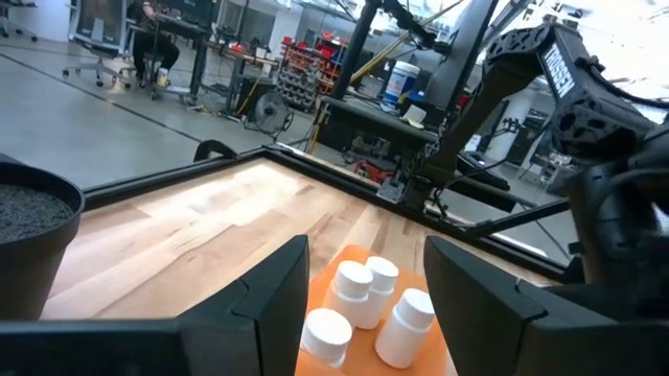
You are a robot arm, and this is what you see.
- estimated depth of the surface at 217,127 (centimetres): 372.4
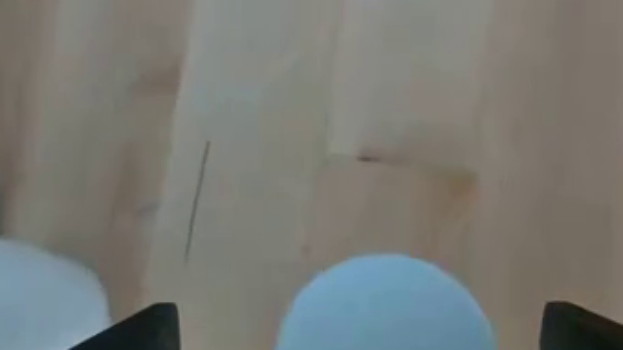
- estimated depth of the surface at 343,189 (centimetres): 16.9
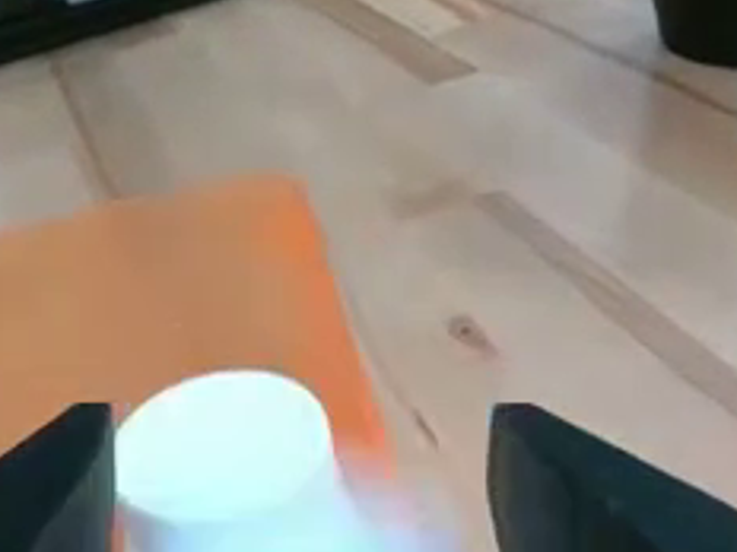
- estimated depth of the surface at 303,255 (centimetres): 35.0
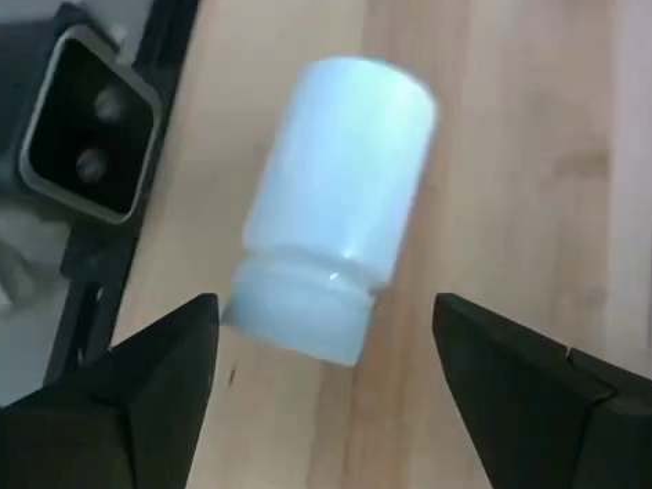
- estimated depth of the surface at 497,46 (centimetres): 14.5
